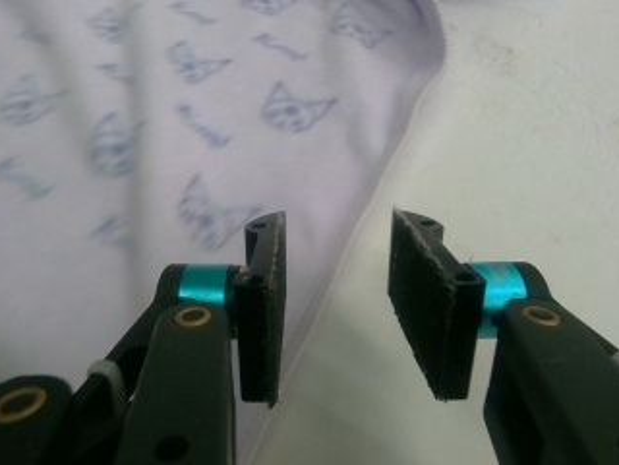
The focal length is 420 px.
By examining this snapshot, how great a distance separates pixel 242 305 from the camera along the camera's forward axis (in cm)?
7.3

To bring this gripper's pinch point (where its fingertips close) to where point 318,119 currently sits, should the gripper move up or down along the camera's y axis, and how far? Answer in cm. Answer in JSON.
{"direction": "up", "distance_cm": 5.2}

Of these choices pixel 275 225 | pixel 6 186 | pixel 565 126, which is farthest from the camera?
pixel 565 126

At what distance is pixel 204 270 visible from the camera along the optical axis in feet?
0.264

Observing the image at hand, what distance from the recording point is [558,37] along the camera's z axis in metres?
0.205

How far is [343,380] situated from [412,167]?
0.273 feet

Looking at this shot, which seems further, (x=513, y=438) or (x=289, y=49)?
(x=289, y=49)

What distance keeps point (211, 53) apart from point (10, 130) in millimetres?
90

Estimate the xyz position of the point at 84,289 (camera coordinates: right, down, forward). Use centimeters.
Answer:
(-7.2, 1.8, 13.1)

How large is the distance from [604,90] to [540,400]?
0.595 ft

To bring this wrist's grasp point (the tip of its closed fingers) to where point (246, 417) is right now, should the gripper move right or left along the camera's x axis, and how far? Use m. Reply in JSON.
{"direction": "left", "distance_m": 0.022}

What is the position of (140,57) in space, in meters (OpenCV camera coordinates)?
(-0.077, -0.080, 0.187)

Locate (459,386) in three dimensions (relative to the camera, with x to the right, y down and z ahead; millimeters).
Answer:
(29, 29, 81)

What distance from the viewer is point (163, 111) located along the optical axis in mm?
171

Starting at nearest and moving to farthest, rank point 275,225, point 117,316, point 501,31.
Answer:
1. point 275,225
2. point 117,316
3. point 501,31

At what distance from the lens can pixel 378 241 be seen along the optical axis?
0.472 feet

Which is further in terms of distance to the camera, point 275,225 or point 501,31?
point 501,31

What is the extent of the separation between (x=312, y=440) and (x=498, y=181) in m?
0.112

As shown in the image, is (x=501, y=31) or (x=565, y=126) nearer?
(x=565, y=126)

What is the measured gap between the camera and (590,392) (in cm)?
5.7

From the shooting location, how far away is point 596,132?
17.3cm

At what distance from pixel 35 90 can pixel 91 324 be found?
114 mm

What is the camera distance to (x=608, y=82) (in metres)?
0.189

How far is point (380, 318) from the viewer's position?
0.130m

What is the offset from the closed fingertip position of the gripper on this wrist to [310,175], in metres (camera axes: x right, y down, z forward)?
(-0.005, -0.028, 0.045)

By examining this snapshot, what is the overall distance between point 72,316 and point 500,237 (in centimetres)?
14.2

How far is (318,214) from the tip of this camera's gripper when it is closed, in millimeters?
39
